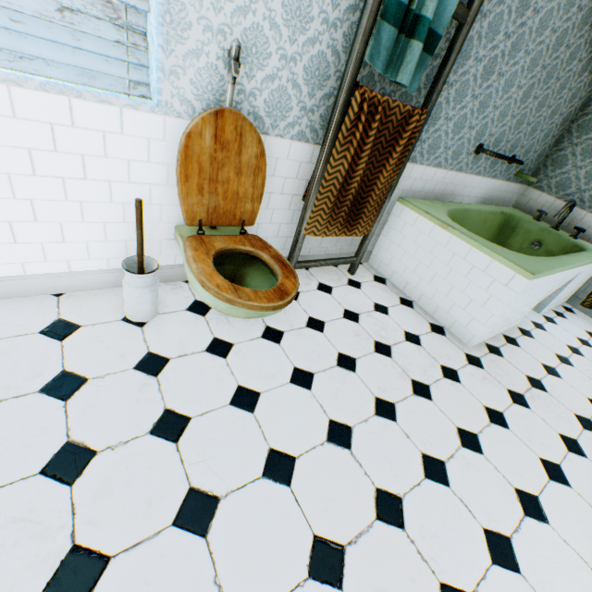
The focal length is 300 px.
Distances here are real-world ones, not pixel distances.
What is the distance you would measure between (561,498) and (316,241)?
2.53 metres

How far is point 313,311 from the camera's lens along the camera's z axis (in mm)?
2564

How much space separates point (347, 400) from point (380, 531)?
0.69 metres

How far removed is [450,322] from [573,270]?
1.53 meters

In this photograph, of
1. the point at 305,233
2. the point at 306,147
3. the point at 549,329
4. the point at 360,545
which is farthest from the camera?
the point at 549,329

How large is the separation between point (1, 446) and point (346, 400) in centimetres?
170

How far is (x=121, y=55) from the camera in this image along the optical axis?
1.44 m

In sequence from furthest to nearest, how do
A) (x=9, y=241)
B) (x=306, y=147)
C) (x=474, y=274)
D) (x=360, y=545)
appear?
(x=474, y=274) > (x=306, y=147) > (x=9, y=241) > (x=360, y=545)

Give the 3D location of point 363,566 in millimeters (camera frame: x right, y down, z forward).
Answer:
(288, 1147, 1255)

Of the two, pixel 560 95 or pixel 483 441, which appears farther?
pixel 560 95

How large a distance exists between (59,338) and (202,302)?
0.88 metres

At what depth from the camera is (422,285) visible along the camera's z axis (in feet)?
10.2

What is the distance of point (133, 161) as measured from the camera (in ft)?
5.63

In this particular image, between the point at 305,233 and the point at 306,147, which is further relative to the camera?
the point at 305,233

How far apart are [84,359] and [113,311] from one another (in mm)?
408

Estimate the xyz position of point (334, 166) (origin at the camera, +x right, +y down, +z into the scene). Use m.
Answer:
(0.28, -0.95, 2.19)

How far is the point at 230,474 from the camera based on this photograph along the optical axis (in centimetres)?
139

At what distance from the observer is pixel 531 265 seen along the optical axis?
8.33 feet

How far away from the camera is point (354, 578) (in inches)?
47.8

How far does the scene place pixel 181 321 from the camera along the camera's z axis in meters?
2.05

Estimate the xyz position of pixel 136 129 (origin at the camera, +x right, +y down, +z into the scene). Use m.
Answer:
(-0.88, -0.92, 1.63)

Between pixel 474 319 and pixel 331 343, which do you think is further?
pixel 474 319

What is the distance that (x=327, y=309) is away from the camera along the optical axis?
2.65 meters
